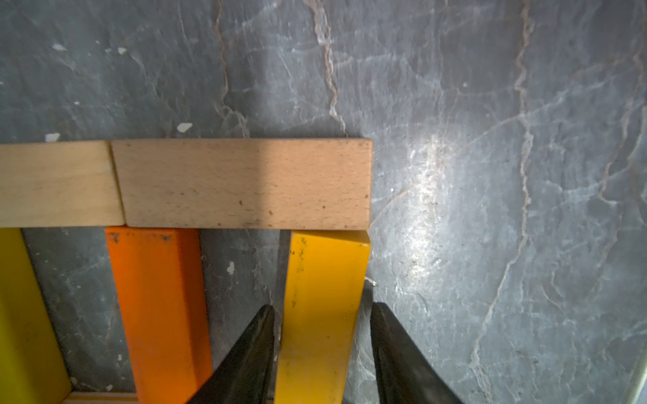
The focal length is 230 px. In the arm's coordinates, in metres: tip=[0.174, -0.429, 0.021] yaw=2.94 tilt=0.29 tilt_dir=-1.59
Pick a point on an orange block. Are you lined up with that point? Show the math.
Orange block: pixel (157, 297)
Where the gripper would land: (322, 320)
Gap right in the picture ≈ -0.066 m
Gap up in the picture ≈ 0.013 m
Picture right, in the arm's axes = (cos(yaw), sin(yaw)) = (cos(2.94), sin(2.94)) = (-0.980, 0.200)
Picture up, in the arm's axes = (-sin(yaw), cos(yaw)) = (-0.200, -0.980)
Move = gap right * picture right + gap up * picture up = -0.066 * (-0.980, 0.200) + 0.013 * (-0.200, -0.980) = (0.062, -0.026) m
Target = tip + move = (0.174, -0.429) + (0.062, -0.026) = (0.236, -0.455) m
Length of the move = sqrt(0.062^2 + (-0.026)^2) = 0.067 m
Lined up (within 0.02 m)? 0.067 >= 0.02, so no
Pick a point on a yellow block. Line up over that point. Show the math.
Yellow block: pixel (325, 266)
Where the gripper would land: (322, 320)
Gap right in the picture ≈ 0.002 m
Gap up in the picture ≈ 0.029 m
Picture right, in the arm's axes = (cos(yaw), sin(yaw)) = (cos(2.94), sin(2.94)) = (-0.980, 0.200)
Picture up, in the arm's axes = (-sin(yaw), cos(yaw)) = (-0.200, -0.980)
Move = gap right * picture right + gap up * picture up = 0.002 * (-0.980, 0.200) + 0.029 * (-0.200, -0.980) = (-0.008, -0.028) m
Target = tip + move = (0.174, -0.429) + (-0.008, -0.028) = (0.166, -0.457) m
Length of the move = sqrt((-0.008)^2 + (-0.028)^2) = 0.029 m
Lined up already (within 0.02 m)? 0.029 >= 0.02, so no
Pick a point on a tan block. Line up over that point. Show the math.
Tan block: pixel (245, 182)
Where the gripper would land: (322, 320)
Gap right in the picture ≈ -0.026 m
Gap up in the picture ≈ 0.057 m
Picture right, in the arm's axes = (cos(yaw), sin(yaw)) = (cos(2.94), sin(2.94)) = (-0.980, 0.200)
Picture up, in the arm's axes = (-sin(yaw), cos(yaw)) = (-0.200, -0.980)
Move = gap right * picture right + gap up * picture up = -0.026 * (-0.980, 0.200) + 0.057 * (-0.200, -0.980) = (0.014, -0.061) m
Target = tip + move = (0.174, -0.429) + (0.014, -0.061) = (0.188, -0.490) m
Length of the move = sqrt(0.014^2 + (-0.061)^2) = 0.063 m
Lined up already (within 0.02 m)? 0.063 >= 0.02, so no
